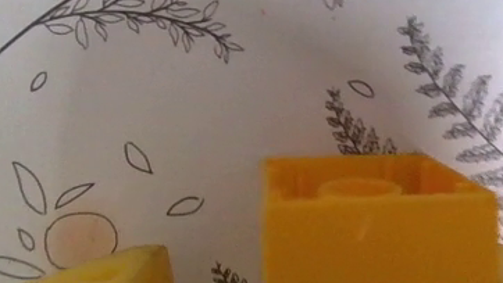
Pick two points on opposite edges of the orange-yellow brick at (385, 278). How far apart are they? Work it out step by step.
Physical size ≈ 3.1 cm
Endpoints: (264, 278), (498, 278)
Size in pixels = 498 − 264 = 234 px
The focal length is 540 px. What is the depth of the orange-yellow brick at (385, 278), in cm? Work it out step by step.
Distance = focal length × physical size ÷ size in pixels = 540 × 3.1 ÷ 234 = 7.2 cm
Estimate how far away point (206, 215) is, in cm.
9.9
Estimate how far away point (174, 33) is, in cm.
9.8
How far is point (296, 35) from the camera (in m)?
0.100
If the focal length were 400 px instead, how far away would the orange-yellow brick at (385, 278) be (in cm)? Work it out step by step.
Distance = focal length × physical size ÷ size in pixels = 400 × 3.1 ÷ 234 = 5.3 cm
